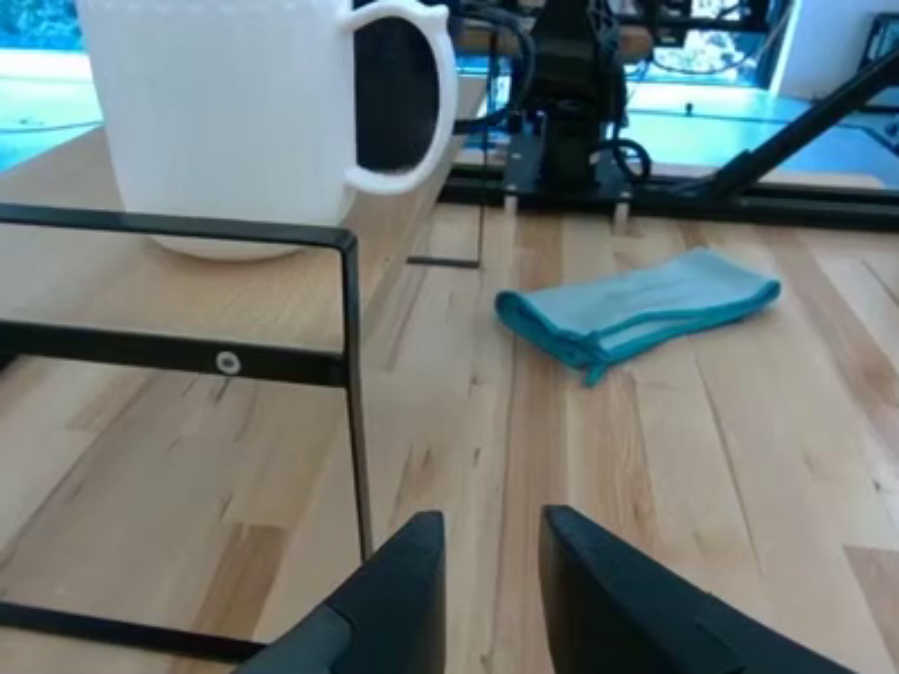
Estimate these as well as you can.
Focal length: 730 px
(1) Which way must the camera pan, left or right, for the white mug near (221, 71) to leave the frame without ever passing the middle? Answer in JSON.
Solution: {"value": "right"}
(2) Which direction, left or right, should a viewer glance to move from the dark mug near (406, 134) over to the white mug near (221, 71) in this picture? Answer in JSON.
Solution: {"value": "left"}
